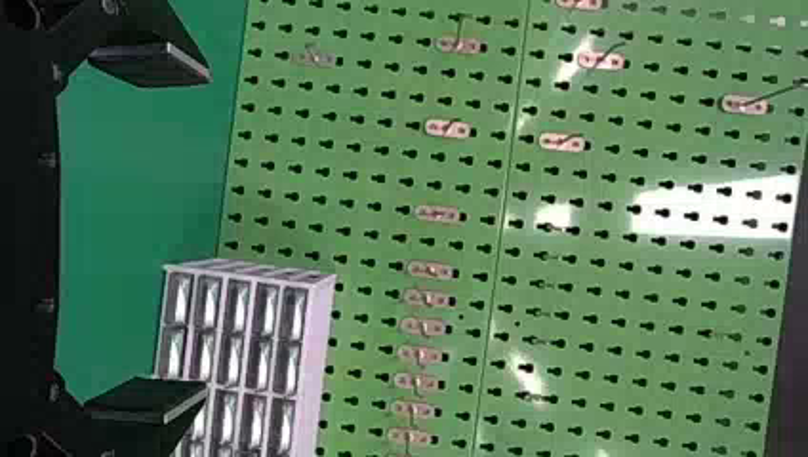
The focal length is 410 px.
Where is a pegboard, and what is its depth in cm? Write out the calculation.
Location: (715, 204)
Edges: (222, 228), (789, 228)
Span in pixels = 789 − 222 = 567 px
Physical span ≈ 103.6 cm
Depth = focal length × physical span / span in pixels = 410 × 103.6 / 567 = 74.9 cm
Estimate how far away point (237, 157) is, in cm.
74.1
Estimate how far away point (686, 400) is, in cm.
71.3
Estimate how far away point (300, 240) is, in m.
0.737
